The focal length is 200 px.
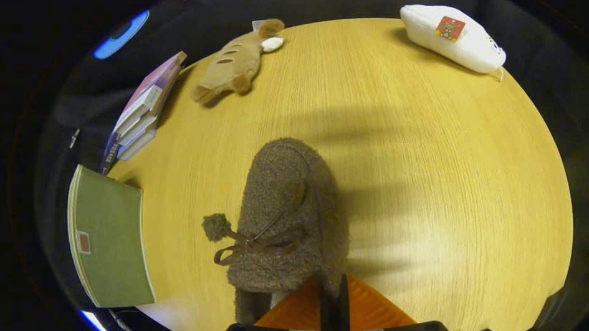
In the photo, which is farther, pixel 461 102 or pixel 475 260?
pixel 461 102

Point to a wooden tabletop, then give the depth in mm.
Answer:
[444,170], 160 mm

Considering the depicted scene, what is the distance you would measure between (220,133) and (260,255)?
8.41 inches

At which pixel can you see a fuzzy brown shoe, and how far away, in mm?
[291,213], 145 mm

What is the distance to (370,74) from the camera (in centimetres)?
23.2

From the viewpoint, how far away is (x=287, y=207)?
148 millimetres

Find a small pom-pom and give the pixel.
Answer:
(216, 227)

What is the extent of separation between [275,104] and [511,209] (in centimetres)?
31.9

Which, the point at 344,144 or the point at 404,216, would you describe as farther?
the point at 344,144

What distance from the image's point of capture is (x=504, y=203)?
120mm

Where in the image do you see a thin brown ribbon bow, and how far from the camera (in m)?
(257, 244), 0.137 m

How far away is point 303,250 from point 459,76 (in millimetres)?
318

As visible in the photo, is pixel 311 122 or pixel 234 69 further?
pixel 234 69

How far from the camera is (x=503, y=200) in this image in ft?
0.40

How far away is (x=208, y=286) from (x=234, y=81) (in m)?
0.34

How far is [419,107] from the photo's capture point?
7.54 inches

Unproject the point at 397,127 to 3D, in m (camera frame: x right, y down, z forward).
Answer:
(0.104, -0.049, 0.191)

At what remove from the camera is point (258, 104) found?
27.7 cm

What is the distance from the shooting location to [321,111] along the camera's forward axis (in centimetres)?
23.2

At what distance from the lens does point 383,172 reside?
182 millimetres

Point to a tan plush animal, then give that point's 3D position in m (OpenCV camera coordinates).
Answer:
[235,63], at (-0.107, -0.195, 0.291)

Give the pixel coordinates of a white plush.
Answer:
(453, 38)

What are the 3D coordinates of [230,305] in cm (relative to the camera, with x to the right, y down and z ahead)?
(-9.2, 18.6, 18.4)
